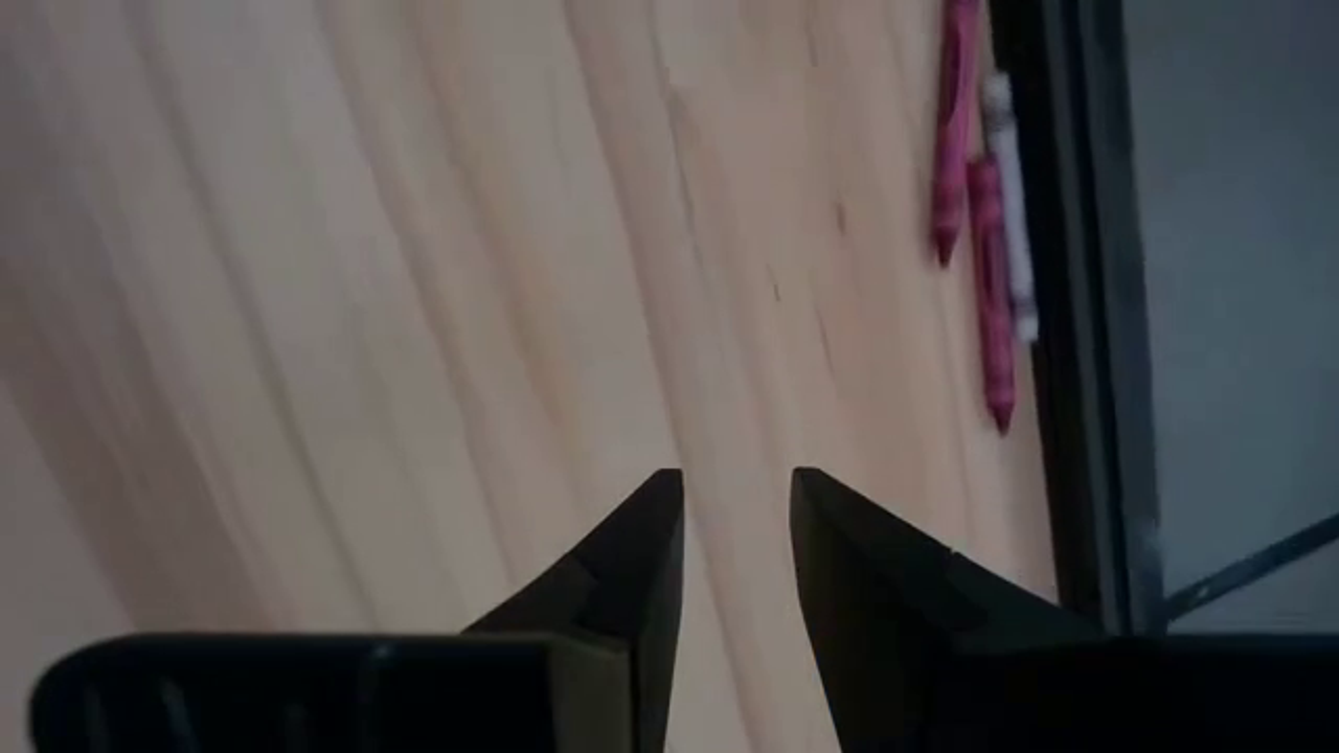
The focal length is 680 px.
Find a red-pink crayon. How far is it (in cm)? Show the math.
Pixel: (984, 174)
Endpoints: (984, 157), (1001, 431)
Apparent size = √((1001 − 984)² + (431 − 157)²) = 275 px
Physical size ≈ 9.1 cm
Depth = focal length × physical size / apparent size = 680 × 9.1 / 275 = 22.5 cm
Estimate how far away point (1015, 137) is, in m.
0.21
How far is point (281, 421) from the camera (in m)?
0.17
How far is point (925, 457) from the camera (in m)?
0.23
